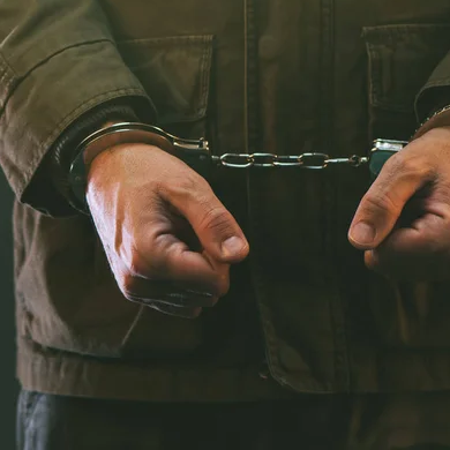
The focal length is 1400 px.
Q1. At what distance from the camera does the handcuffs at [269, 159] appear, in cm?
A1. Measured from the camera, the handcuffs at [269, 159] is 86.9 cm away.

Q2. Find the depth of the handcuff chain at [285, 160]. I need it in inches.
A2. In camera coordinates, the handcuff chain at [285, 160] has a depth of 34.2 in.

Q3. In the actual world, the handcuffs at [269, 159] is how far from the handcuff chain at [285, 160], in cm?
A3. The estimated distance from the handcuff chain at [285, 160] to the handcuffs at [269, 159] is 1.0 cm.

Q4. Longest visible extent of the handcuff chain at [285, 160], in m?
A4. The physical length of the handcuff chain at [285, 160] comes to roughly 0.097 m.

